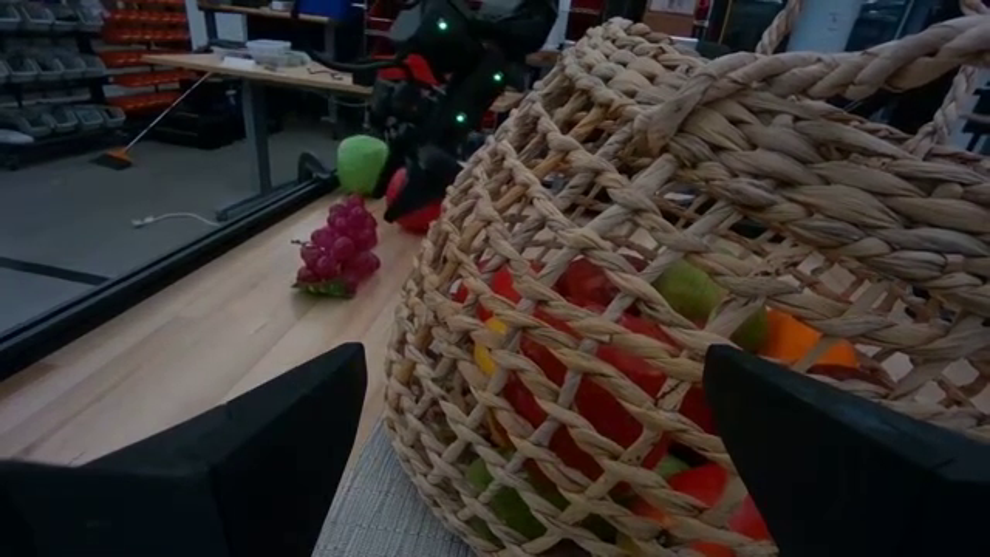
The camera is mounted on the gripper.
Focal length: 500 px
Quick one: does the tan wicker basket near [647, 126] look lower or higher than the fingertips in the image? Higher.
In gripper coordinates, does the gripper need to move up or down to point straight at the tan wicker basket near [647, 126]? Up.
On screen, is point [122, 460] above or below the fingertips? Below.
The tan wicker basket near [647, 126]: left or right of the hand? Right.
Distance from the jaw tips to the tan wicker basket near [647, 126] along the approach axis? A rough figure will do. 6 cm.
